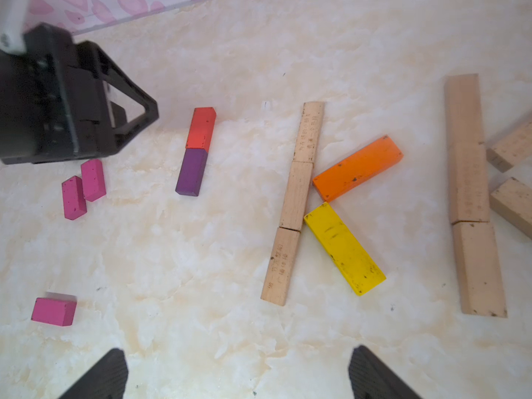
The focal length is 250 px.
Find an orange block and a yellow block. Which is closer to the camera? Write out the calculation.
Orange block: at (380, 155), depth ≈ 26.5 cm
Yellow block: at (363, 274), depth ≈ 24.1 cm
Depths: 24.1 < 26.5
Closer to the camera: yellow block
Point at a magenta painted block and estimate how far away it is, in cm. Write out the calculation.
Location: (74, 200)
Opposite edges: (72, 177), (76, 218)
Apparent size = √((76 − 72)² + (218 − 177)²) = 41 px
Real size ≈ 6.4 cm
Depth = focal length × real size / apparent size = 250 × 6.4 / 41 = 39.0 cm
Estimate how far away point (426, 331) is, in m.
0.227
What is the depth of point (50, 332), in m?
0.350
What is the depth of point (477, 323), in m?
0.217
